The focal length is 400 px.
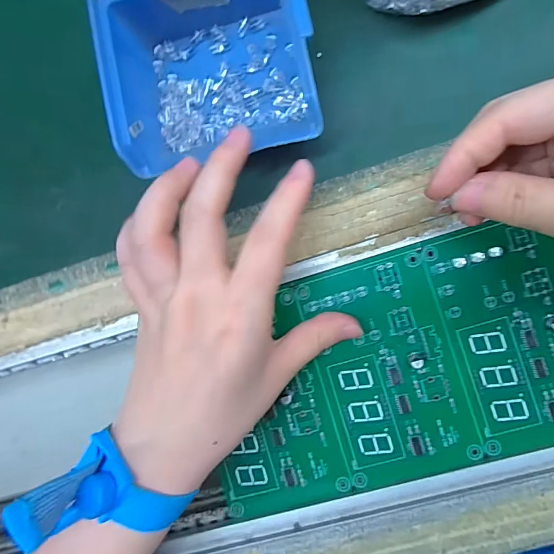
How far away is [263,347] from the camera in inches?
7.54

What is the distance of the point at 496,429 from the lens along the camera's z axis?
21.7 cm

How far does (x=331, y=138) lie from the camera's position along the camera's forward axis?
22.1 cm

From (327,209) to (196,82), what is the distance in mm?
108

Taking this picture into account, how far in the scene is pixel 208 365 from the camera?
0.600ft

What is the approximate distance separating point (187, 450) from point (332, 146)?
0.556 feet

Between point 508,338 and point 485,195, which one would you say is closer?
point 485,195

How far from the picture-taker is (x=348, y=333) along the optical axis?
0.22 meters

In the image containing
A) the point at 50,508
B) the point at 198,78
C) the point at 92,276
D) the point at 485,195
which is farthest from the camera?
the point at 92,276

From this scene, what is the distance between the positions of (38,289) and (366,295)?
7.87 inches

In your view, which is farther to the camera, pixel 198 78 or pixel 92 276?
pixel 92 276

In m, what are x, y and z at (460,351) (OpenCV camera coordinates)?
(0.105, 0.042, 0.219)

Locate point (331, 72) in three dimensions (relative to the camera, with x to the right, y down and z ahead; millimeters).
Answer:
(32, -118, 221)

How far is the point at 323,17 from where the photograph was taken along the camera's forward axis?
224 mm

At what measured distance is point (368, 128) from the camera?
8.57 inches

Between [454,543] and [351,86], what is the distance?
256mm

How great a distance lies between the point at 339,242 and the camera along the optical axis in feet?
0.73

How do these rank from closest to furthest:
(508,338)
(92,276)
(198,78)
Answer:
1. (508,338)
2. (198,78)
3. (92,276)

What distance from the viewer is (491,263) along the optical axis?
0.697ft

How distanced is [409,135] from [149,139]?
14.3 centimetres

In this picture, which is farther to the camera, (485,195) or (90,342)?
(90,342)

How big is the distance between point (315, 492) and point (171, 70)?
26.3 cm

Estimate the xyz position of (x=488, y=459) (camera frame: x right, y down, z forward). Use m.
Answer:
(0.119, 0.101, 0.218)
